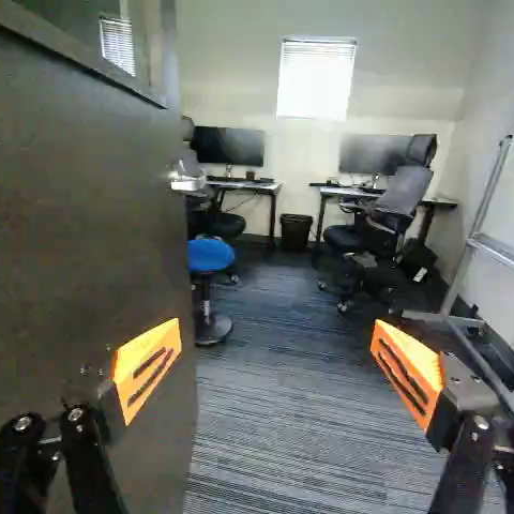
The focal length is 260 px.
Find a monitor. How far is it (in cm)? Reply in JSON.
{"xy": [218, 145], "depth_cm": 279.1}
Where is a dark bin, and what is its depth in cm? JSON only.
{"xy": [297, 225], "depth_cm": 289.4}
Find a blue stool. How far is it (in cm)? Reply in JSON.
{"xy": [211, 256], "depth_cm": 132.5}
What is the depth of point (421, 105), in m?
2.474
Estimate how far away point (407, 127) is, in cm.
256.7
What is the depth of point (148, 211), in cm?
49.9
